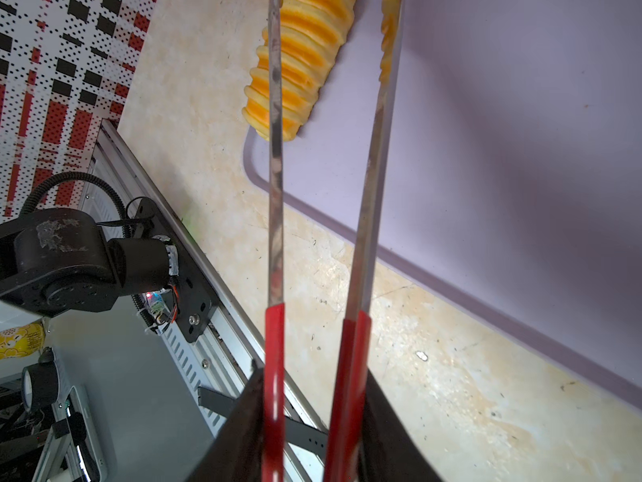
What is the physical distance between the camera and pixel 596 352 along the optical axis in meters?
0.148

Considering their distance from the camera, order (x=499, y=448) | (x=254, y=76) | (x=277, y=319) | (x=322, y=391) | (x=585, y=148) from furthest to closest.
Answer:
(x=322, y=391) → (x=254, y=76) → (x=499, y=448) → (x=585, y=148) → (x=277, y=319)

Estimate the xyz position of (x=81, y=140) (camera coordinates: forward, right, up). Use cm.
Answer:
(45.8, -42.6, 16.6)

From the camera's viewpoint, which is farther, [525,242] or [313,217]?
[313,217]

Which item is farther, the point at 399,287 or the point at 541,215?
the point at 399,287

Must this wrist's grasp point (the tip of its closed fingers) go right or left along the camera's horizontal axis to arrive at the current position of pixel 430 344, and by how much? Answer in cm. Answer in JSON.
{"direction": "right", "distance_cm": 8.0}

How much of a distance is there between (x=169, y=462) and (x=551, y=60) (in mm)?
525

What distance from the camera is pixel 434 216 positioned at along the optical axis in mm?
187

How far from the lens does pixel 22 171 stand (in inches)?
16.82

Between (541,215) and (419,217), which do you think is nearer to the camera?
(541,215)

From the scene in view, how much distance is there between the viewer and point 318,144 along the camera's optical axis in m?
0.233

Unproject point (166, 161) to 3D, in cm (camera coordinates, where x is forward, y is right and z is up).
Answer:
(36.0, -21.2, 10.2)

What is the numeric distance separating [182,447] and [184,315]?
0.158 m

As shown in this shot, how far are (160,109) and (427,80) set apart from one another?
0.356 meters

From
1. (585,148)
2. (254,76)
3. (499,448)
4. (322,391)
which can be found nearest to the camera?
(585,148)

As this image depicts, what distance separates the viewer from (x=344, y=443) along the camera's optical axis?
6.3 cm

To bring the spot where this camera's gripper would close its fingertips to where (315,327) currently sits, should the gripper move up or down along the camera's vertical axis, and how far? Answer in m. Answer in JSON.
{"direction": "down", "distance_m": 0.022}

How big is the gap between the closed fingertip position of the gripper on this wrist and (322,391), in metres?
0.160

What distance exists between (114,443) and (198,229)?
376mm

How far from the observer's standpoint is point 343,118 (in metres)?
0.221

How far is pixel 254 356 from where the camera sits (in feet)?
0.909

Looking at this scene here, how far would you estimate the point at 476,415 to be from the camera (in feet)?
0.585

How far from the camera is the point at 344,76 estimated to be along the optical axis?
21.9cm

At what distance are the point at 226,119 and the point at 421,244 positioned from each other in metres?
0.243

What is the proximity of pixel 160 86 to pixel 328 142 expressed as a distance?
11.73 inches

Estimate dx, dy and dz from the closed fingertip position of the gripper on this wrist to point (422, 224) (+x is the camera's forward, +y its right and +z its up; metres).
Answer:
(0.096, 0.075, 0.059)

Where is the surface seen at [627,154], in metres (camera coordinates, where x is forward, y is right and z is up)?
(0.141, 0.155, 0.041)
